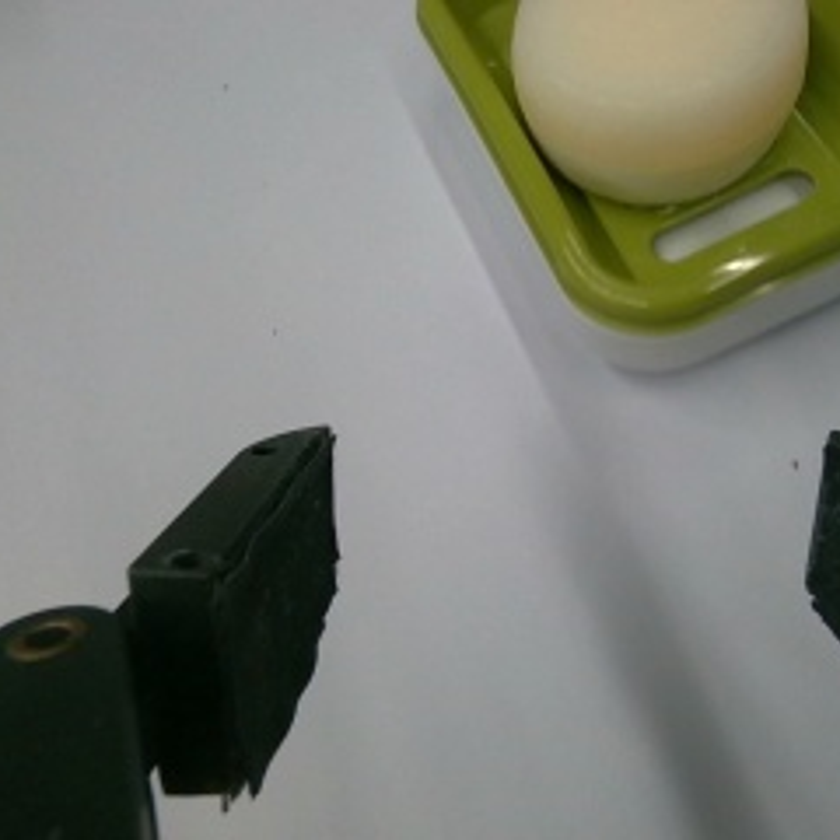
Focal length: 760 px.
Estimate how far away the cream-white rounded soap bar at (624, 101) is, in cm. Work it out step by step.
Physical span ≈ 5.9 cm
Edge pixels: (519, 101), (792, 101)
Span in pixels = 792 − 519 = 273 px
Depth = focal length × physical span / span in pixels = 760 × 5.9 / 273 = 16.4 cm
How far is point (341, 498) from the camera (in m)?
0.187
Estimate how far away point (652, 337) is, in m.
0.153
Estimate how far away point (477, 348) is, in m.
0.194
